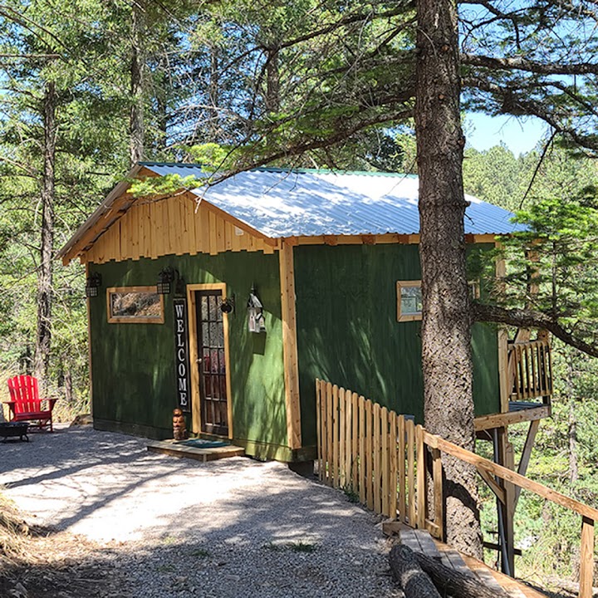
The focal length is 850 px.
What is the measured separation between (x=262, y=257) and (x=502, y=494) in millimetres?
4031

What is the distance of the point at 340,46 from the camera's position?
9.10m

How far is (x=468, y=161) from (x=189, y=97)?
134 ft

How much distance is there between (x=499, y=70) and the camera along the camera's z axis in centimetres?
915

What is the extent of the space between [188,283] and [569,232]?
5.87m

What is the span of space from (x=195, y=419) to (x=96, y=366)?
2.99m

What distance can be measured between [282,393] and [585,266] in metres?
3.87

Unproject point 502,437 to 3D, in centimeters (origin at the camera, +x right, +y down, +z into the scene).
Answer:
(322, 218, 1339)

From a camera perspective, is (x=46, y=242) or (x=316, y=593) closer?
(x=316, y=593)

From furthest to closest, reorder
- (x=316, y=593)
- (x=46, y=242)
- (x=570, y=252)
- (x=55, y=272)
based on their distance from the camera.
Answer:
(x=55, y=272), (x=46, y=242), (x=570, y=252), (x=316, y=593)

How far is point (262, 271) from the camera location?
10.6 m

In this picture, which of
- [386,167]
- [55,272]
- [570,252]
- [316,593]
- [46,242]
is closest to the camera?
[316,593]

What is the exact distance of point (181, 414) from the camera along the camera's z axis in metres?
12.0

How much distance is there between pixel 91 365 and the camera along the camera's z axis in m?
14.2

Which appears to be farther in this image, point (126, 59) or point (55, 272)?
point (55, 272)

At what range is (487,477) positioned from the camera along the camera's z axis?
8875 millimetres

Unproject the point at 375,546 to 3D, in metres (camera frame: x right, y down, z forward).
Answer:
(0.66, 2.11, 7.24)

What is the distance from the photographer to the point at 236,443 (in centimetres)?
1119

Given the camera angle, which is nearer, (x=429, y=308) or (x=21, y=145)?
(x=429, y=308)

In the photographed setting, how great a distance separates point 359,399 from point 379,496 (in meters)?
1.04

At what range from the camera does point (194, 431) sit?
1188 cm

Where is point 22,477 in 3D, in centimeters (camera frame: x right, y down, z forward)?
(-324, 210, 997)

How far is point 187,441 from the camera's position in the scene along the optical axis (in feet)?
38.3
